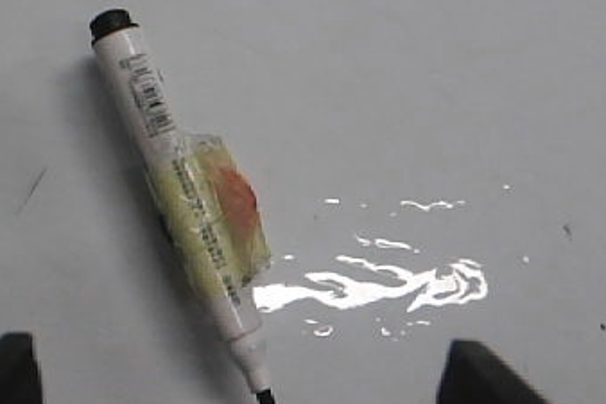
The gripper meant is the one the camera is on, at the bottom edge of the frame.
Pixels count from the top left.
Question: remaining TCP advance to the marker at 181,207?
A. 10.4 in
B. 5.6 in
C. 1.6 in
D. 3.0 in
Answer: B

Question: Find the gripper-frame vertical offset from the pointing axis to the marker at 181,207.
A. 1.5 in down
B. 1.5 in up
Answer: A

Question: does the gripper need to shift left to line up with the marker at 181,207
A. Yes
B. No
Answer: A

